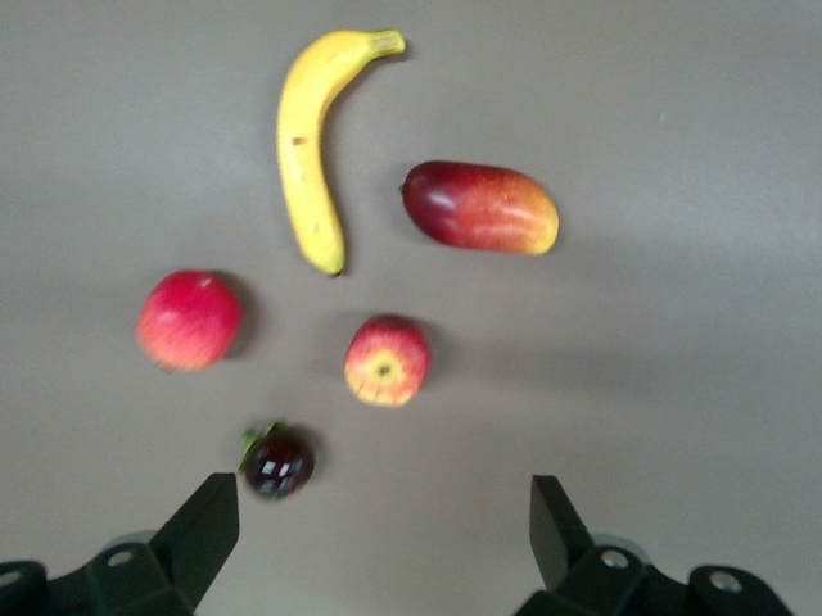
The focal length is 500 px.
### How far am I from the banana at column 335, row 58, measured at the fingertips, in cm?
Roughly 32.7 cm.

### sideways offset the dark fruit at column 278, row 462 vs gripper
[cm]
10.6 cm left.

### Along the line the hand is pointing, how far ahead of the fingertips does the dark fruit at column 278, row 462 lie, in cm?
Roughly 24.7 cm.

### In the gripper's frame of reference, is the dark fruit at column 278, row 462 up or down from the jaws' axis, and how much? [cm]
8.5 cm down.

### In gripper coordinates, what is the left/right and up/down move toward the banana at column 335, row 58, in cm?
4.9 cm left and 23.3 cm up.

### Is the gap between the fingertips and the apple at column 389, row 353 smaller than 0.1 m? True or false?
False.

